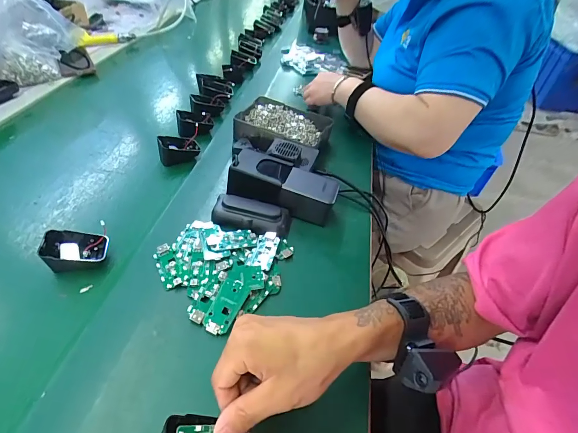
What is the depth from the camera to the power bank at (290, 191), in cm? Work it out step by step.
Edge pixels: (229, 167), (333, 205)
Actual span parallel to the image plane ≈ 16.5 cm
Apparent span = √((333 - 229)² + (205 - 167)²) = 111 px
Focal length ≈ 330 px
Depth = focal length · actual span / apparent span = 330 · 16.5 / 111 = 49.1 cm
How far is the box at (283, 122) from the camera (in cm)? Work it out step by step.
Edge pixels: (233, 117), (332, 126)
Actual span parallel to the image plane ≈ 18.5 cm
Apparent span = √((332 - 233)² + (126 - 117)²) = 99 px
Depth = focal length · actual span / apparent span = 330 · 18.5 / 99 = 61.7 cm
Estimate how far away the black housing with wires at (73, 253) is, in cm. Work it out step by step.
Edge pixels: (37, 249), (106, 257)
Actual span parallel to the image plane ≈ 8.5 cm
Apparent span = √((106 - 37)² + (257 - 249)²) = 69 px
Depth = focal length · actual span / apparent span = 330 · 8.5 / 69 = 40.7 cm
